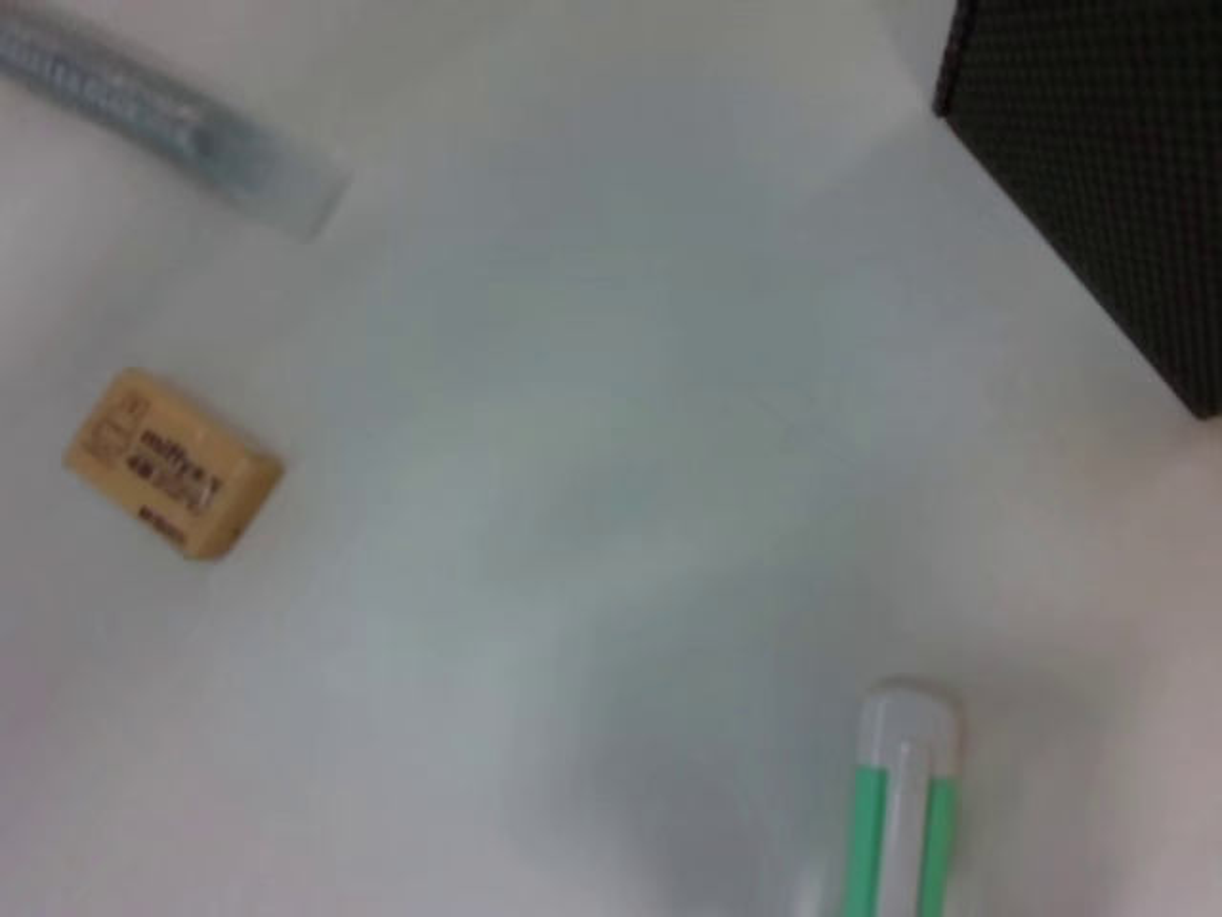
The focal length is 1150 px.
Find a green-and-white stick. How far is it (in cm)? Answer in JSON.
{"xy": [902, 812], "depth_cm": 18.0}
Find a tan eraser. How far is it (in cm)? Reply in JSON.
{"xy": [174, 465], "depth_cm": 20.5}
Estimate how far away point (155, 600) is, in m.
0.214
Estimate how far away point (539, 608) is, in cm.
20.4
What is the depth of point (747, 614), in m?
0.198
